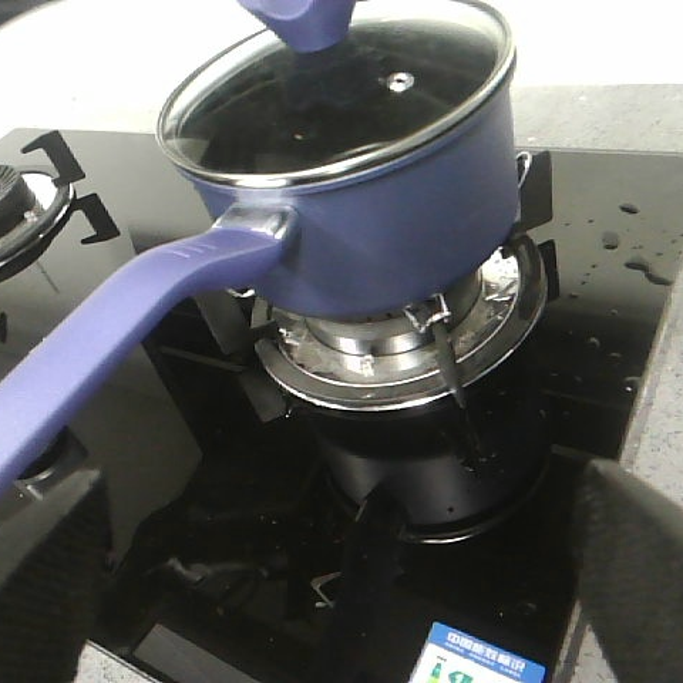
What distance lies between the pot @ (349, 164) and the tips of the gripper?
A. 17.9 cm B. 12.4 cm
A. 17.9 cm
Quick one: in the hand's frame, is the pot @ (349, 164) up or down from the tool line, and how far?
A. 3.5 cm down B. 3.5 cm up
B. 3.5 cm up
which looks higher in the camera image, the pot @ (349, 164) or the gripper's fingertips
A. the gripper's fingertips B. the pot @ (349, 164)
B. the pot @ (349, 164)
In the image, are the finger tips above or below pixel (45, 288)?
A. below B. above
A. below
